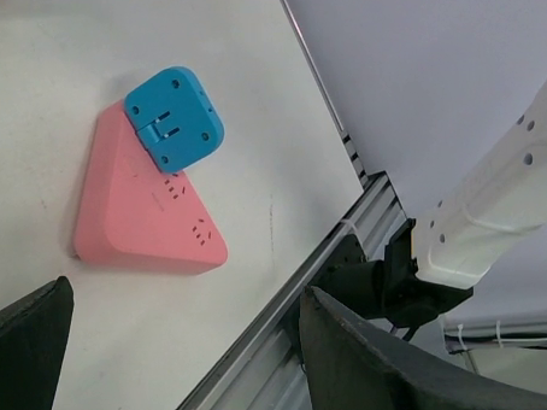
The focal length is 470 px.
Is the 0.1 m opening of the gripper wide enough for the plug?
A) Yes B) No
A)
Without touching the camera, which way should the plug be moved sideways so that it's centred horizontally in the frame?
A) right B) left
A)
Give the horizontal direction the pink triangular socket block located at (143, 223) has to move in to be centred in the image.
A) left B) right
B)
Down or up in the picture: which way must the plug go to end up at the pink triangular socket block located at (143, 223)?
A) up B) down
B)
